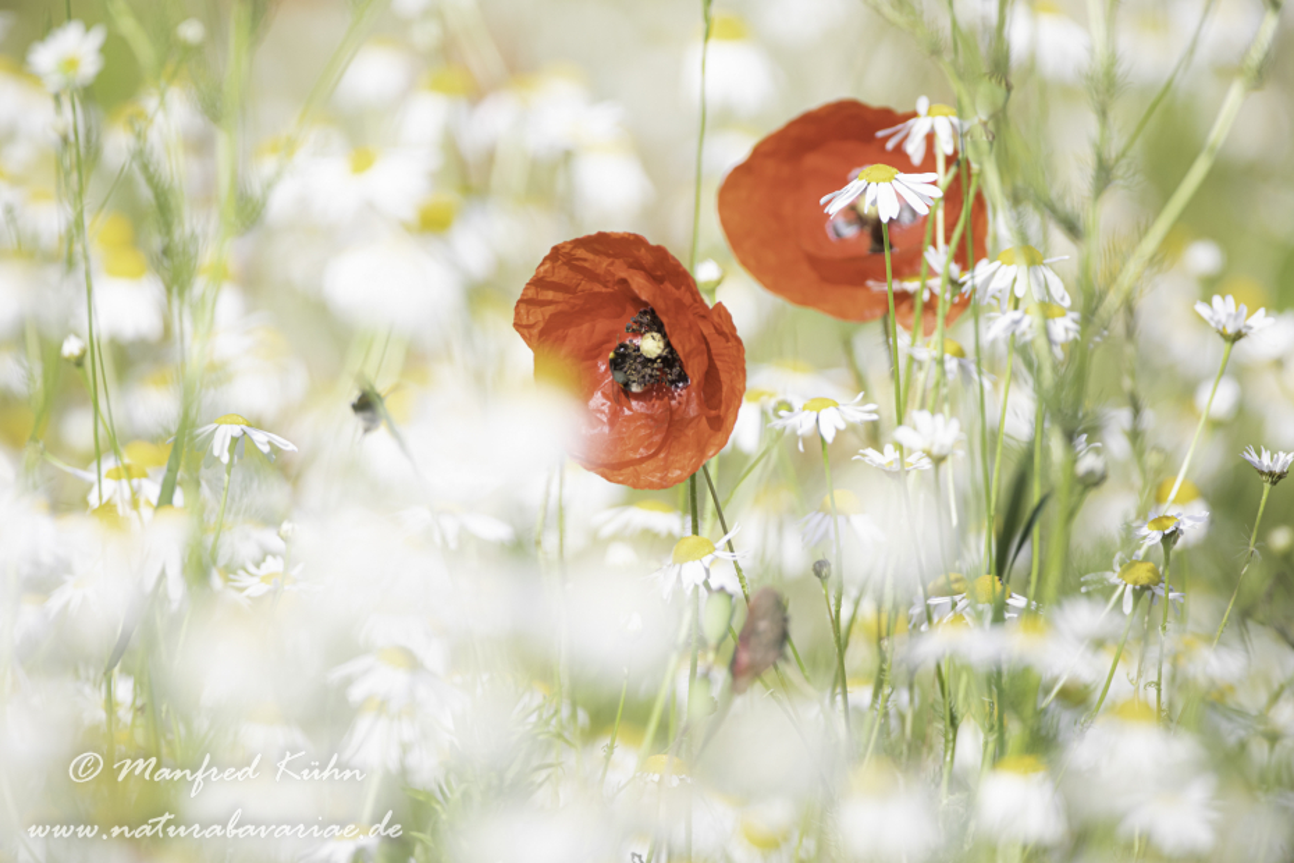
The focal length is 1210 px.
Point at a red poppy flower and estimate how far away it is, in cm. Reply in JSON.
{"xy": [842, 240], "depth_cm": 29.1}
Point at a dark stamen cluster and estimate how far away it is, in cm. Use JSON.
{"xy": [642, 358], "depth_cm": 27.6}
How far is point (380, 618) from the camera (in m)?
0.30
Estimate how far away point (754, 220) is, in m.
0.27
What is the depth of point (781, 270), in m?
0.27
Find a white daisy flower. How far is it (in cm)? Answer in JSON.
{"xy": [885, 191], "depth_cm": 23.6}
